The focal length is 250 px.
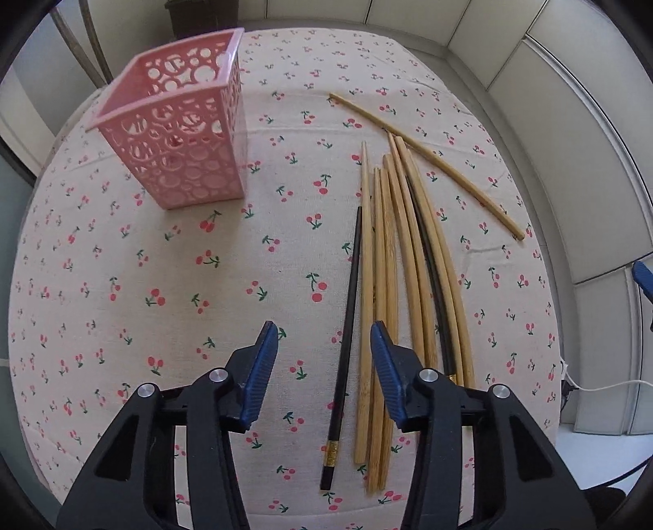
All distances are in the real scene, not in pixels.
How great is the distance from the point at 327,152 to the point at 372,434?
0.211 metres

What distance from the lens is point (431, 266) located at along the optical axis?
0.568 ft

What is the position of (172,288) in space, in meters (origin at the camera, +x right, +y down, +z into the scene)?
(-0.103, 0.015, 0.145)

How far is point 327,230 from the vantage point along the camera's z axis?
17.1 cm

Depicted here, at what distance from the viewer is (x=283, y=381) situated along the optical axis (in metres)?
0.140

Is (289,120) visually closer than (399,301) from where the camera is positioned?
No

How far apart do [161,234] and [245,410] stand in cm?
14.7

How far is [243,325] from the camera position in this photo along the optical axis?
14.6 cm

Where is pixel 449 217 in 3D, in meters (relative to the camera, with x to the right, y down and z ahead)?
(0.103, -0.041, 0.190)

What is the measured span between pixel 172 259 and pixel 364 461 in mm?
185

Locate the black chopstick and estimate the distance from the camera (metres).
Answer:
[347, 326], 0.153 metres

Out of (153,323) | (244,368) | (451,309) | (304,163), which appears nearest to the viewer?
(244,368)

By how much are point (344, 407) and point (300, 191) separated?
0.150 metres

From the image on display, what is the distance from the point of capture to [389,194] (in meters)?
0.182

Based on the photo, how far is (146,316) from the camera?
13.6 cm

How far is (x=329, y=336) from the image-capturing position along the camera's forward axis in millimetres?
151

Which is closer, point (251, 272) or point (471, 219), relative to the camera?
point (251, 272)

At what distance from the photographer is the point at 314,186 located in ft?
0.591
